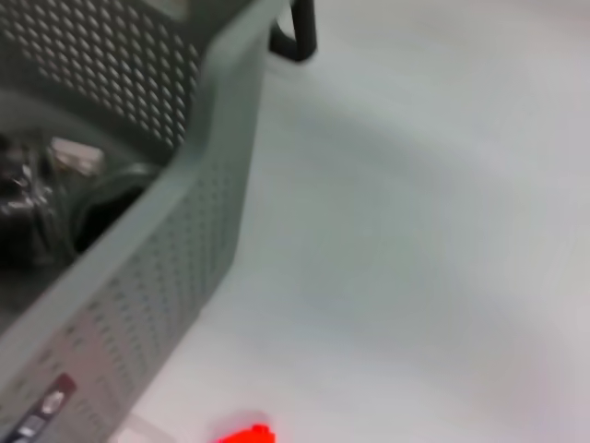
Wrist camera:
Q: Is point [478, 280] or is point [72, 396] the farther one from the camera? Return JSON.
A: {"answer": "point [478, 280]"}
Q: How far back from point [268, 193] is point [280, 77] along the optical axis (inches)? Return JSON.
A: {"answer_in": 2.4}
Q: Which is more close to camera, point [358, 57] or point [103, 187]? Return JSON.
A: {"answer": "point [103, 187]"}
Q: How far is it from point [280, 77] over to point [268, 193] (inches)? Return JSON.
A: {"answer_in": 4.4}
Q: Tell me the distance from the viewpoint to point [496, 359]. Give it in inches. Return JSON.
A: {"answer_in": 12.9}
